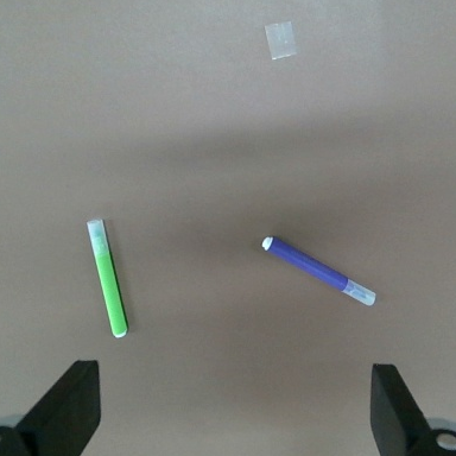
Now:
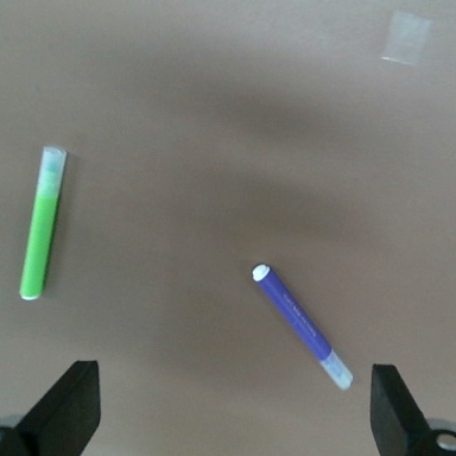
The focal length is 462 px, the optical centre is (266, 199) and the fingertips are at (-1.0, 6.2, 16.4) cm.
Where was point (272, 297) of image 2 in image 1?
[283, 256]
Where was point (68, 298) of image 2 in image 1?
[147, 324]
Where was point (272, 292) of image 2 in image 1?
[281, 253]
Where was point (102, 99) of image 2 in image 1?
[110, 173]
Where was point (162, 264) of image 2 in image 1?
[199, 268]
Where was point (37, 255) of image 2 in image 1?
[113, 300]
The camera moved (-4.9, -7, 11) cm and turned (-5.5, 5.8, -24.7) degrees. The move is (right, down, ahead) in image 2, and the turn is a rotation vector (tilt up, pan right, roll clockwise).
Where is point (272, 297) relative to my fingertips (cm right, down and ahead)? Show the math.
Same point in image 1: (283, 256)
Lens distortion: small
Without the rotation = (283, 256) rotated by (5.5, -5.8, 24.7) degrees = (222, 205)
Shift in y = 205 − 297 = -92 px
Pixels from centre = 205 − 199 = 6 px
Depth = (focal length × move down − pixels from centre × move ahead) ÷ shift = (462 × (-7) − 6 × 11) ÷ (-92) = (-3234 − 66) ÷ (-92) = -3300 ÷ (-92) = 35.9 cm
Right of the camera = (x − centre x) × depth ÷ focal length = (272 − 266) × 35.9 ÷ 462 = 0.5 cm
Down from the camera = (y − centre y) × depth ÷ focal length = (297 − 199) × 35.9 ÷ 462 = 7.6 cm
From the fingertips = (right, down, depth) − fingertips = (0.5, 7.6, 35.9) − (-1.0, 6.2, 16.4) = (1.5, 1.4, 19.5) cm
Between the fingers? no
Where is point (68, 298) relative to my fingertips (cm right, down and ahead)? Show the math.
Same point in image 1: (147, 324)
Lens distortion: small
Without the rotation = (147, 324) rotated by (5.5, -5.8, 24.7) degrees = (66, 211)
Shift in y = 211 − 298 = -87 px
Pixels from centre = 211 − 199 = 12 px
Depth = (focal length × move down − pixels from centre × move ahead) ÷ shift = (462 × (-7) − 12 × 11) ÷ (-87) = (-3234 − 132) ÷ (-87) = -3366 ÷ (-87) = 38.7 cm
Right of the camera ≈ -16.7 cm
Down from the camera ≈ 8.3 cm
From the fingertips = (right, down, depth) − fingertips = (-16.7, 8.3, 38.7) − (-1.0, 6.2, 16.4) = (-15.7, 2.1, 22.3) cm
Between the fingers? no
